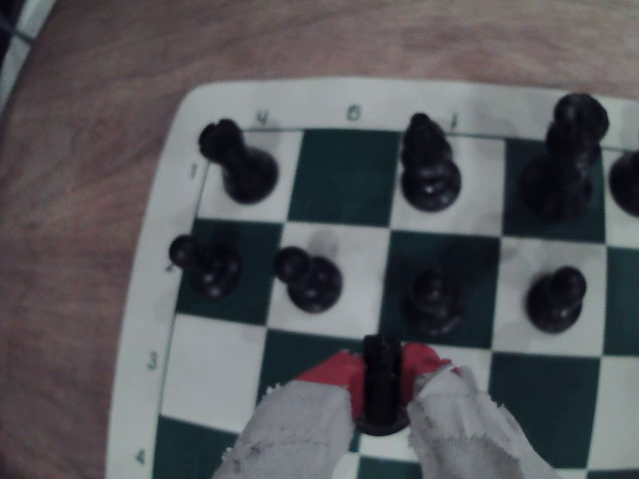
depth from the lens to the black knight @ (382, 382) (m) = 0.119
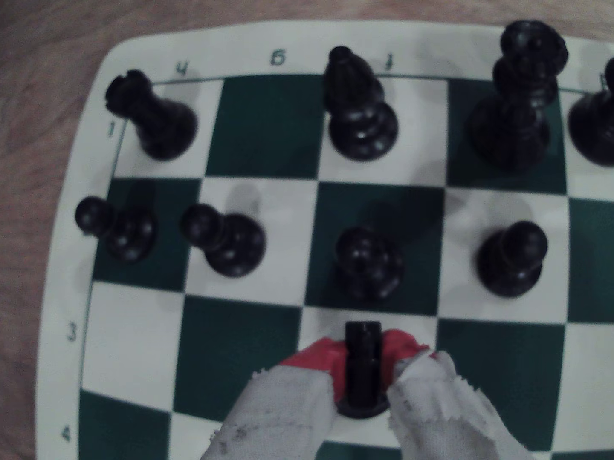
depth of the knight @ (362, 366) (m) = 0.117
